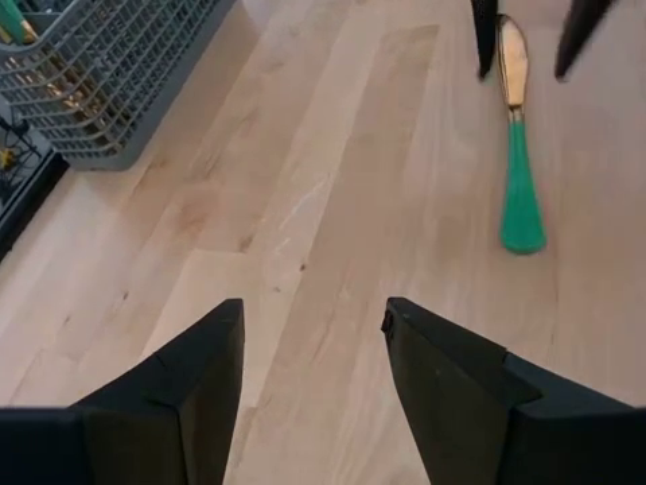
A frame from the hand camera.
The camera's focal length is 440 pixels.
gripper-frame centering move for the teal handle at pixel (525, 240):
Right: 0.130 metres / down: 0.023 metres
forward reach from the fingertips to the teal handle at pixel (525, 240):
0.132 metres
